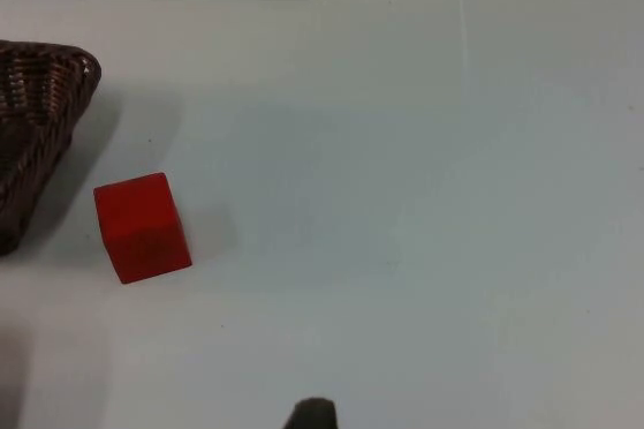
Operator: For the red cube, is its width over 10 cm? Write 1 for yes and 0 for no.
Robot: 0
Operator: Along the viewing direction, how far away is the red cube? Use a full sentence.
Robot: In this image, the depth of the red cube is roughly 45.5 cm.
